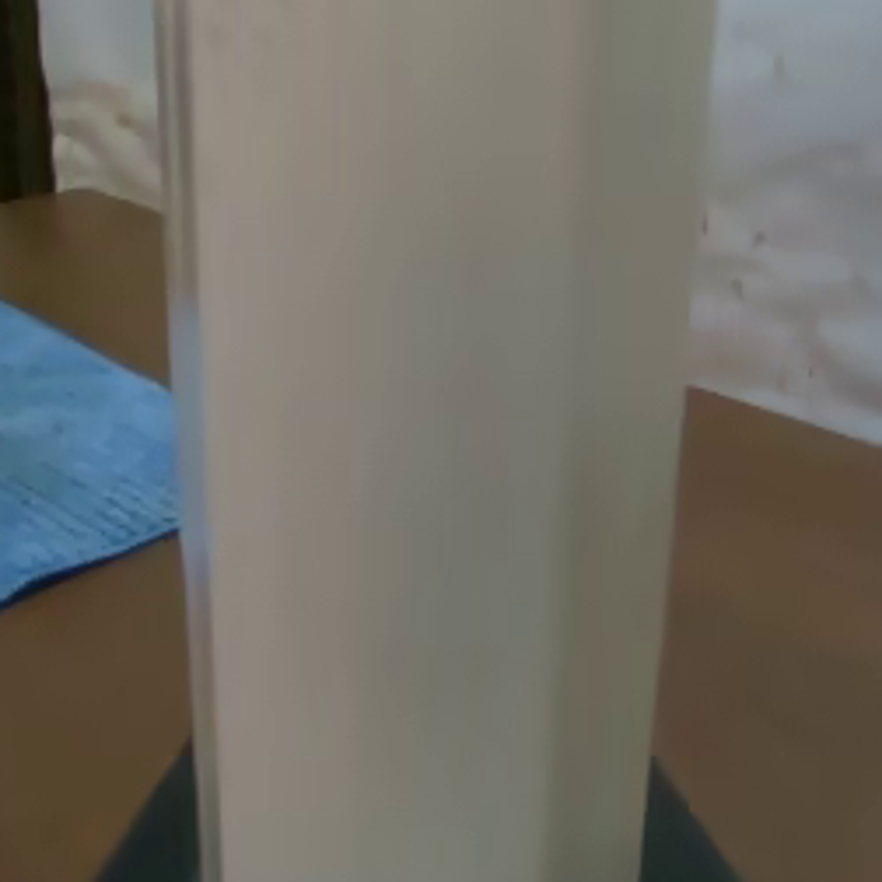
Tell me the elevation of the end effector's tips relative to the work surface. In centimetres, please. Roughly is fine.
I'd estimate 16 centimeters.
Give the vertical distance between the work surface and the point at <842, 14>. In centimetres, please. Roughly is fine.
It's 18 centimeters up.
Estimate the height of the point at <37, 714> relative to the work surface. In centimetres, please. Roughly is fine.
It's 0 centimeters up.
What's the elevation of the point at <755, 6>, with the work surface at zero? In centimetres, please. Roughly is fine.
It's 18 centimeters up.
